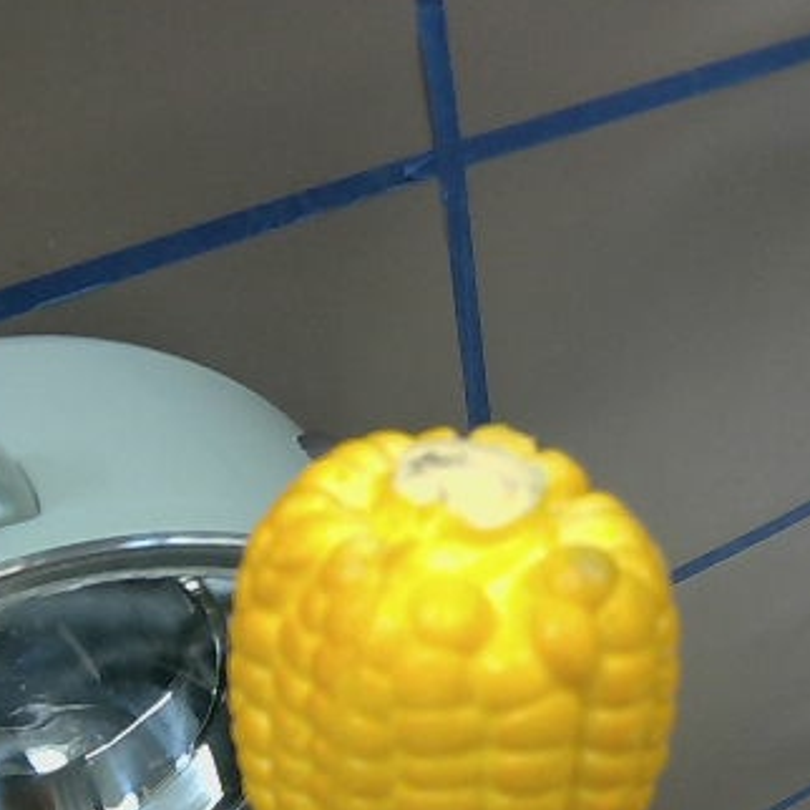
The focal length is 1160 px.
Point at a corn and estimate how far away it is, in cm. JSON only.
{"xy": [459, 625], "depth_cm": 10.6}
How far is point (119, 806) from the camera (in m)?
0.41
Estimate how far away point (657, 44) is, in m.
0.41
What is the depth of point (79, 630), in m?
0.38
